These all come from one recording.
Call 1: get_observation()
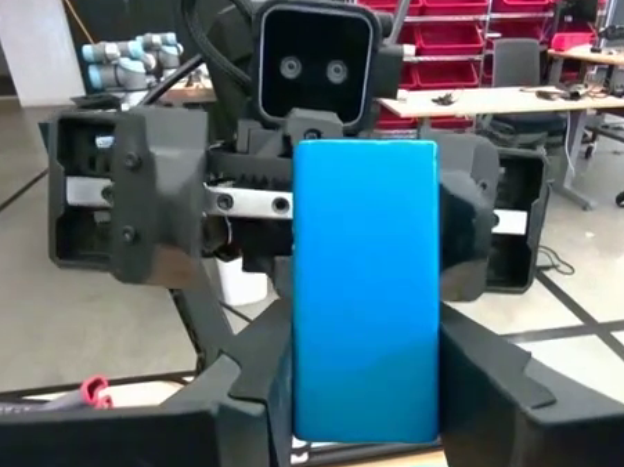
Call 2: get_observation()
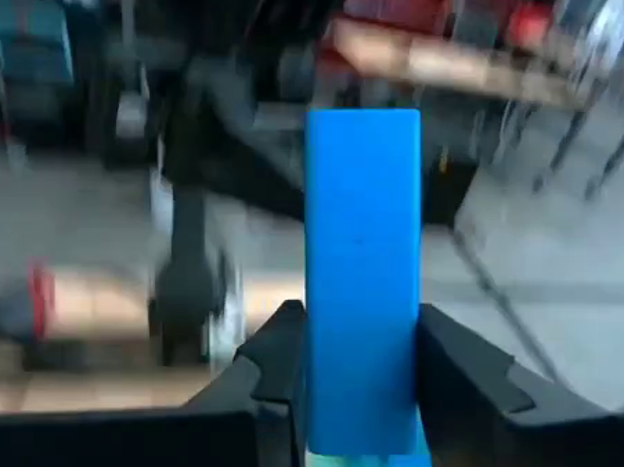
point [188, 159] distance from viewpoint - 0.20 m
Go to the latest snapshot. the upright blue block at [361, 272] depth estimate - 0.09 m
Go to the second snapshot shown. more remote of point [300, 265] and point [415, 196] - Point [300, 265]
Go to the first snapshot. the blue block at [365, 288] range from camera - 0.09 m
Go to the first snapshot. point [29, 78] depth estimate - 5.35 m
